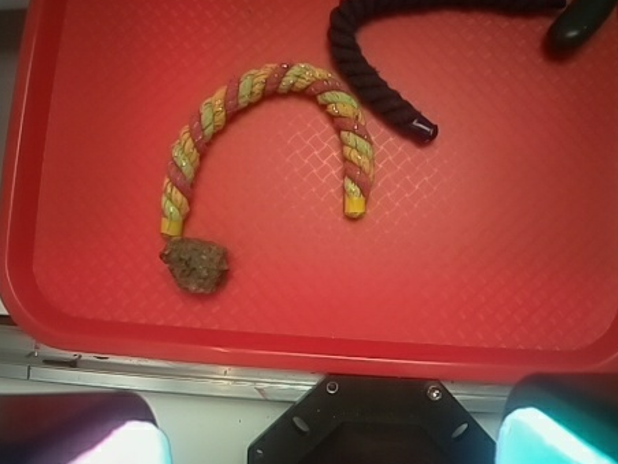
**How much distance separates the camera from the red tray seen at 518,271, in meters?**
0.271

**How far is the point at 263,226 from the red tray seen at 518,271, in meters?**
0.160

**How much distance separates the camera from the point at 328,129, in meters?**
0.283

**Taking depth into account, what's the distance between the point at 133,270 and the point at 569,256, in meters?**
0.272

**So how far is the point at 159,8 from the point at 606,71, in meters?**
0.299

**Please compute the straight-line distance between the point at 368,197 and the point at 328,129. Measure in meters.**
0.050

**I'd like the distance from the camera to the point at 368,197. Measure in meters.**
0.278

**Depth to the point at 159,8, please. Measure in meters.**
0.303

